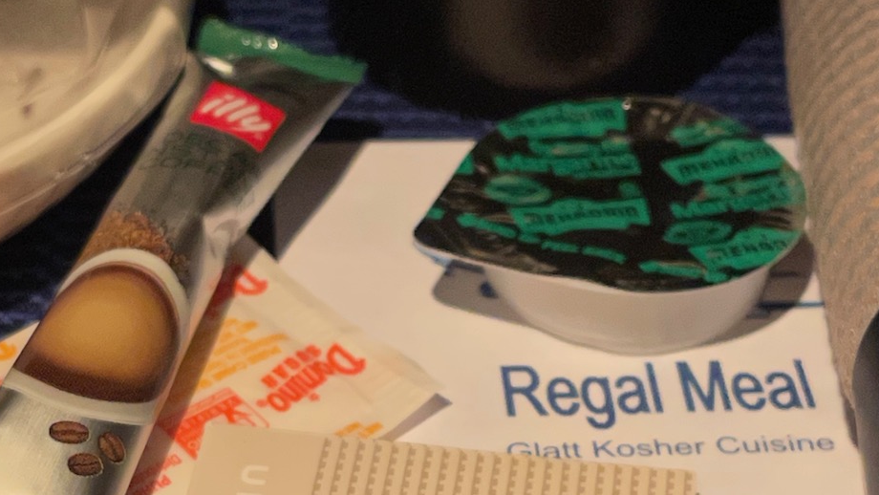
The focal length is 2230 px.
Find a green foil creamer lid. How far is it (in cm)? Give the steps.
Position in the image: (618, 195)
Edges: (439, 195), (802, 195)
Size in the image = 802 - 439 = 363 px
Real size ~ 4.2 cm
Distance from the camera = focal length * real size / size in the image = 2230 * 4.2 / 363 = 25.8 cm
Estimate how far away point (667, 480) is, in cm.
24.2
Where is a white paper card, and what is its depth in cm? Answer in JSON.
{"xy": [637, 415], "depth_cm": 25.3}
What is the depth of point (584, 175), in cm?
26.3
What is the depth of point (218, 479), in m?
0.242
